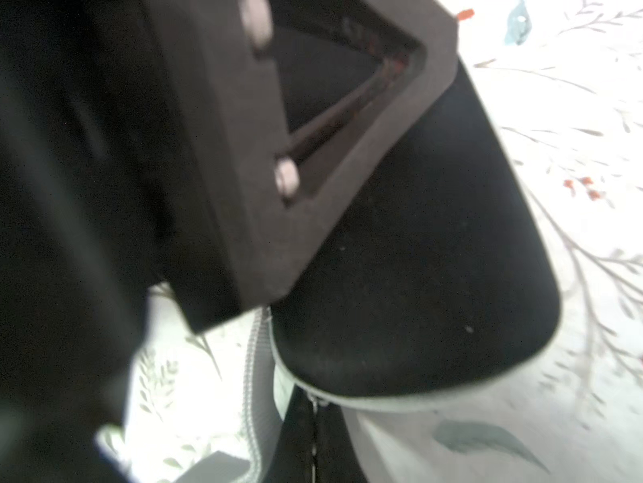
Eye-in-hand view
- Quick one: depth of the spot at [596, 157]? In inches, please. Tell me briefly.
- Roughly 4.1 inches.
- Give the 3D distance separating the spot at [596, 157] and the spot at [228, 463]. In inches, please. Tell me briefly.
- About 6.9 inches.
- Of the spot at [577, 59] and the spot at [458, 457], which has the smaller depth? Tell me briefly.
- The spot at [458, 457].
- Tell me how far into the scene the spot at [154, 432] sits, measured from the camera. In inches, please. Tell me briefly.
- It's roughly 4.3 inches from the lens.
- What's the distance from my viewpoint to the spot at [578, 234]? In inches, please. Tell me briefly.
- Its depth is about 3.9 inches.
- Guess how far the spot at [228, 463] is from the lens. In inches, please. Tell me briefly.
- 4.0 inches, roughly.
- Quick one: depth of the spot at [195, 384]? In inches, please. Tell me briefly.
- Approximately 4.3 inches.
